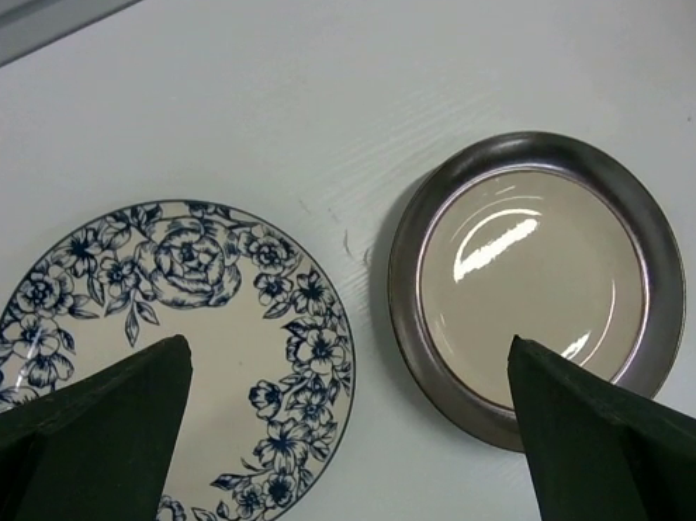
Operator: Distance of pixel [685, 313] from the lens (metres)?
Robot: 0.390 metres
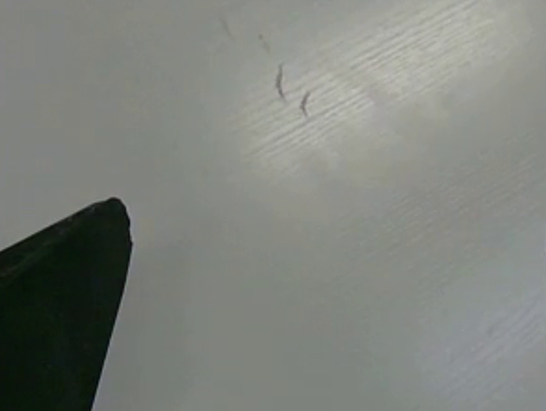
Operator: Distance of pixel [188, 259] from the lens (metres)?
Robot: 0.367 metres
